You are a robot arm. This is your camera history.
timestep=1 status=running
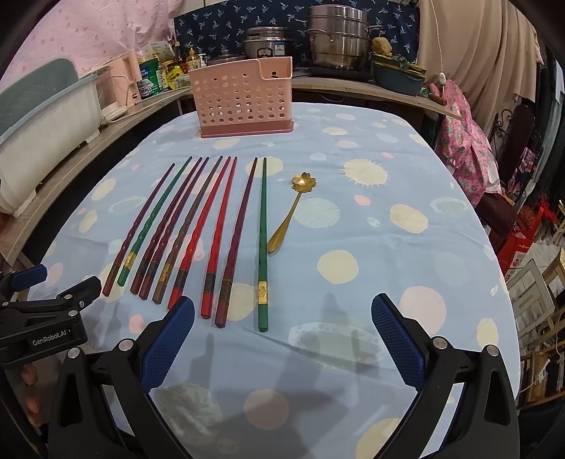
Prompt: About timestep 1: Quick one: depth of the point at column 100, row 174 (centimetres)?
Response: 51.7

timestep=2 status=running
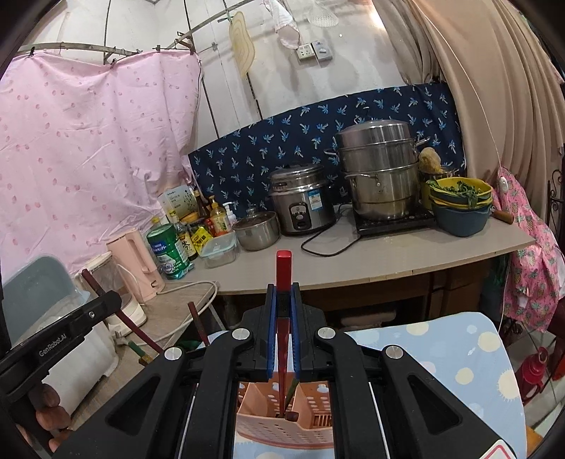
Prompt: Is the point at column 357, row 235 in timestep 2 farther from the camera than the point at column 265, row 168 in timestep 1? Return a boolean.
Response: True

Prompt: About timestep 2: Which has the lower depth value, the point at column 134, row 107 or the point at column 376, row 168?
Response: point at column 376, row 168

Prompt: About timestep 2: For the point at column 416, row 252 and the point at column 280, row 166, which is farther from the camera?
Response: point at column 280, row 166

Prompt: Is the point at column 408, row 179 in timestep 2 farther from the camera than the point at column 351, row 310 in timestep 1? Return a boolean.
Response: True

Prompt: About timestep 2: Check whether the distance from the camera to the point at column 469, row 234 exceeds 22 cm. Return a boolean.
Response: True

